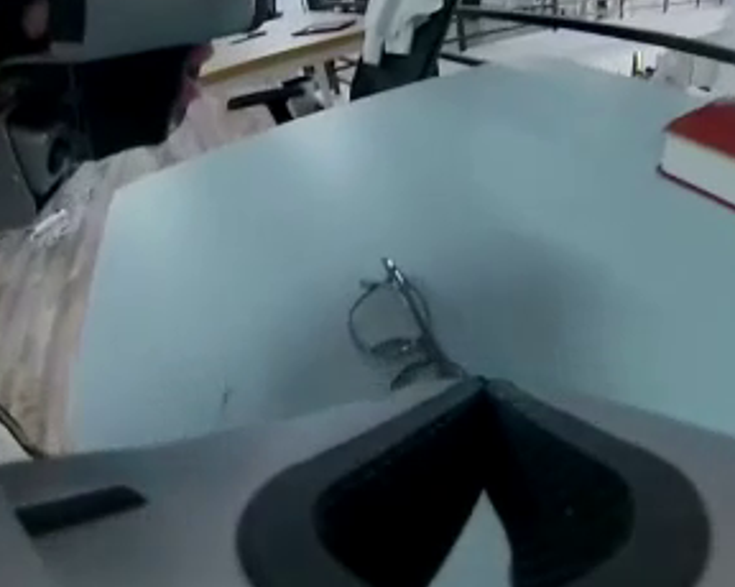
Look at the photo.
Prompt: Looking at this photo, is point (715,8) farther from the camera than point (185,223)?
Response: yes

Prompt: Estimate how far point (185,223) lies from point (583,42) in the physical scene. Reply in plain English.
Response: The distance from point (583,42) to point (185,223) is 535.6 centimetres.

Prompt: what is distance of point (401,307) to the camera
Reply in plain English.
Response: Point (401,307) is at a depth of 27.8 centimetres.

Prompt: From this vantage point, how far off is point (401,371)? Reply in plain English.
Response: The distance from the camera to point (401,371) is 24.4 centimetres.

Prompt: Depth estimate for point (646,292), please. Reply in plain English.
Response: As far as I can tell, point (646,292) is 22.2 centimetres from the camera.

